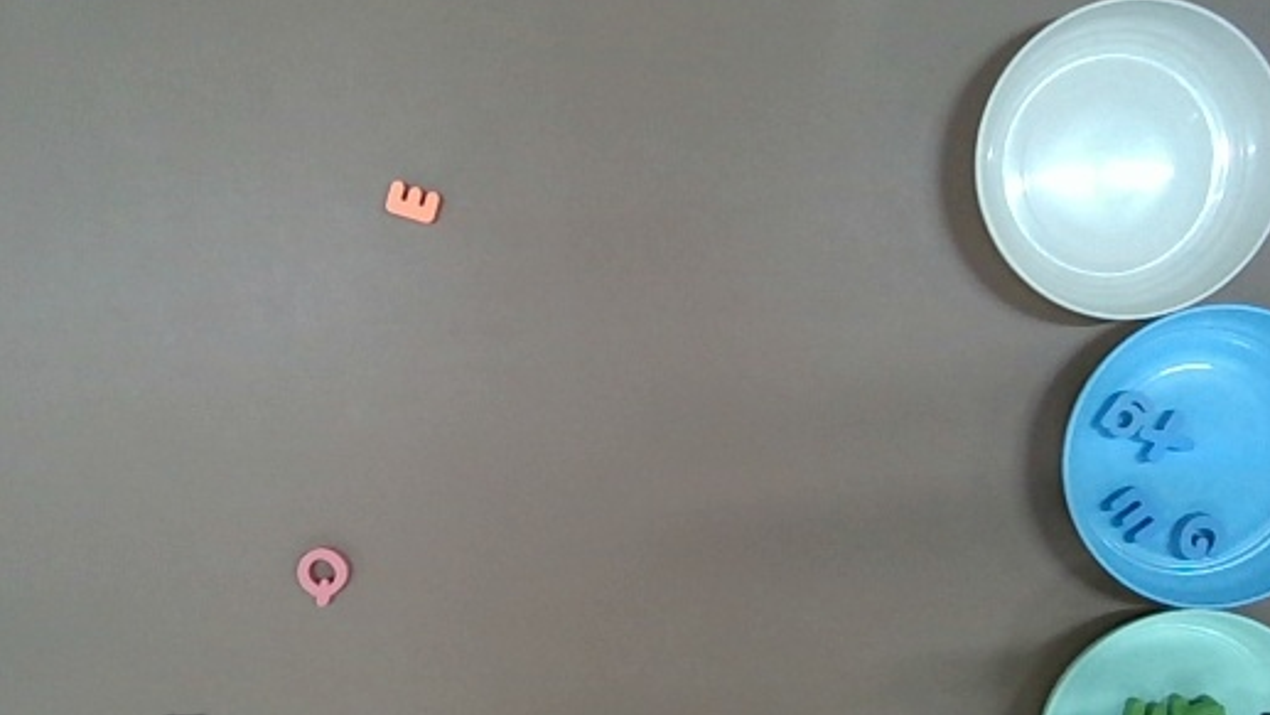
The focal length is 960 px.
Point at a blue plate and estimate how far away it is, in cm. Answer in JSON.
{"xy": [1197, 438], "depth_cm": 62.5}
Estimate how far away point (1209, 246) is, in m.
0.607
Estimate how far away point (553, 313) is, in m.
0.623
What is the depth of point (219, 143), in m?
0.612
